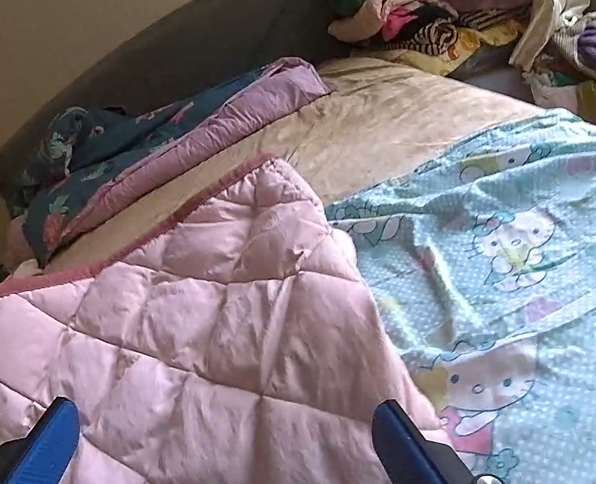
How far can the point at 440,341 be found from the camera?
0.900 feet

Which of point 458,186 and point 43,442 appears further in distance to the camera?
point 458,186

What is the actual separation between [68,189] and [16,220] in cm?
43.9

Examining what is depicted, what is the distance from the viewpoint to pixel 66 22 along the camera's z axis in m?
1.655

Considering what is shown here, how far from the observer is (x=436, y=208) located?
397mm

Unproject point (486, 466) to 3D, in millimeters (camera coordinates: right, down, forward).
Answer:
(117, 121, 177)

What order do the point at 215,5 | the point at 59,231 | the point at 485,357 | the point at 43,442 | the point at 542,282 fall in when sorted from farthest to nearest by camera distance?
the point at 215,5 > the point at 59,231 > the point at 542,282 > the point at 485,357 > the point at 43,442

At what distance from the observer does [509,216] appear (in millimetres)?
351

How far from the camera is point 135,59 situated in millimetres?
1699

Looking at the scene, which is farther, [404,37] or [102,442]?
[404,37]

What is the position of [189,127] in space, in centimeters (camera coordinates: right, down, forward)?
(-34.1, -38.9, 120.5)

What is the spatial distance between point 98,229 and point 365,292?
3.892 feet

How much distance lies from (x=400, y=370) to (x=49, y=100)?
2.388 metres

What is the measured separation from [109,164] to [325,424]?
4.267 feet

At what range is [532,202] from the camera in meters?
0.349

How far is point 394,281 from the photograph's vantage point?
35.7 cm

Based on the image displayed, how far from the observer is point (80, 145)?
4.532ft
